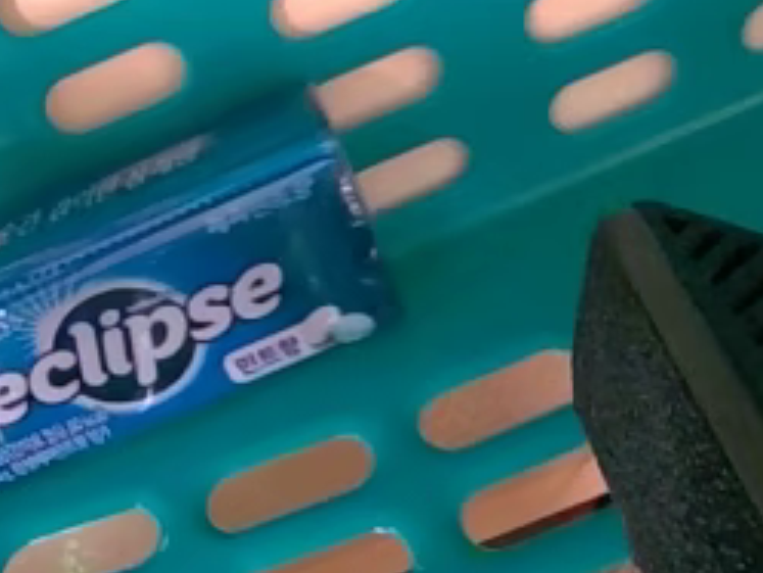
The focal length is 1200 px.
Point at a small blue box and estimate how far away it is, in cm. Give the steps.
Location: (212, 265)
Opposite edges: (73, 191), (170, 416)
Span in the image = √((170 − 73)² + (416 − 191)²) = 245 px
Physical span ≈ 3.8 cm
Distance = focal length × physical span / span in the image = 1200 × 3.8 / 245 = 18.6 cm
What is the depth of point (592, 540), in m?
0.156
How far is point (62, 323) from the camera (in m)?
0.176
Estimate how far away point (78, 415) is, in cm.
18.4
